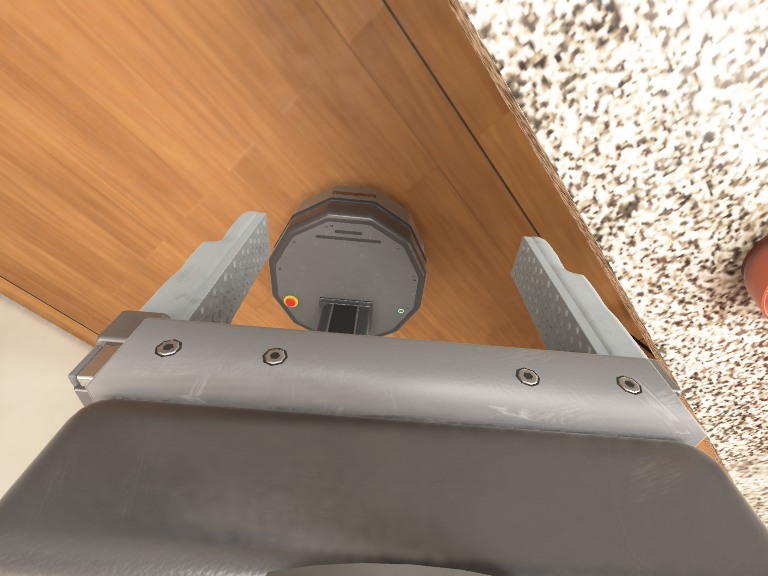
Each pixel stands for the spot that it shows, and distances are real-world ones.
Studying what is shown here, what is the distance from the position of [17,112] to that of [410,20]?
125.8cm

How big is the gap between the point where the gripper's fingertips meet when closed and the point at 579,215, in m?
0.291

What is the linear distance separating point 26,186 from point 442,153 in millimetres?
1472

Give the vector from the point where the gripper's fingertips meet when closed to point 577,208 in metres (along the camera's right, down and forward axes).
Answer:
(0.188, -0.059, 0.198)

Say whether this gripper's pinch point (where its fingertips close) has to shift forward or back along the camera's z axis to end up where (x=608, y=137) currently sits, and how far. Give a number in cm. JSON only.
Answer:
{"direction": "forward", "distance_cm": 15.9}

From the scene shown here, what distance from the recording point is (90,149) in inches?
47.65

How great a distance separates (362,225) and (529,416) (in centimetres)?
101.6

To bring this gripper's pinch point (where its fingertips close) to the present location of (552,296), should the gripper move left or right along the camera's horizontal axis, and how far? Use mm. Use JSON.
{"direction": "right", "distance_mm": 55}

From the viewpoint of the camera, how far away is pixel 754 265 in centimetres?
36.6

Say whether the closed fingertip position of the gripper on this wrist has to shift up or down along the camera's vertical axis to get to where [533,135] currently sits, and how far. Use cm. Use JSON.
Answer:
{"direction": "up", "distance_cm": 11.9}

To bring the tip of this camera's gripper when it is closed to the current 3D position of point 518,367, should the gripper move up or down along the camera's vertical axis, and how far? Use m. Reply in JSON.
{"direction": "down", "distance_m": 0.036}

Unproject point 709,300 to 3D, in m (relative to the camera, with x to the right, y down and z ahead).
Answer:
(0.376, 0.014, 0.418)

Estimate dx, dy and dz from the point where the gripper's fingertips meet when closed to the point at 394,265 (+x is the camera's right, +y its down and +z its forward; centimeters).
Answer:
(2.8, -5.1, 96.8)

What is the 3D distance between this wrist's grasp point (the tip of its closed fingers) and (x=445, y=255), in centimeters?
126.5

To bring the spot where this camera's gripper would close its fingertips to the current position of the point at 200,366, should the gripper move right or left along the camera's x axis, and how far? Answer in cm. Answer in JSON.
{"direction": "left", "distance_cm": 3.9}

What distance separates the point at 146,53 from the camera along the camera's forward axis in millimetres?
1048

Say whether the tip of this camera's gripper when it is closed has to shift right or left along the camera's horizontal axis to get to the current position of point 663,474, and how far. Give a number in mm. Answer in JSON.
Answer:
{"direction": "right", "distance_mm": 40}

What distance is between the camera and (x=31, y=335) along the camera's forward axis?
1.585 metres

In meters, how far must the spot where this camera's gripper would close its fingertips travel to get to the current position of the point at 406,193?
1.147

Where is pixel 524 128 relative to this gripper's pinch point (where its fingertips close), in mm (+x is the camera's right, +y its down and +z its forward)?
(132, -135, 188)
